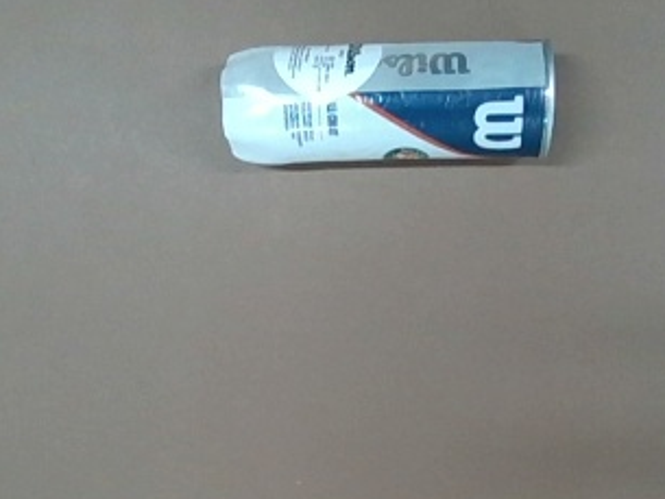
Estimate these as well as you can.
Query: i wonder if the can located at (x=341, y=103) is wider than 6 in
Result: no
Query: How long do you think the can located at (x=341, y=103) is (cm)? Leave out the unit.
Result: 20.7
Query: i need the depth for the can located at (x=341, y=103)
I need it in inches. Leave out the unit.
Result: 20.8
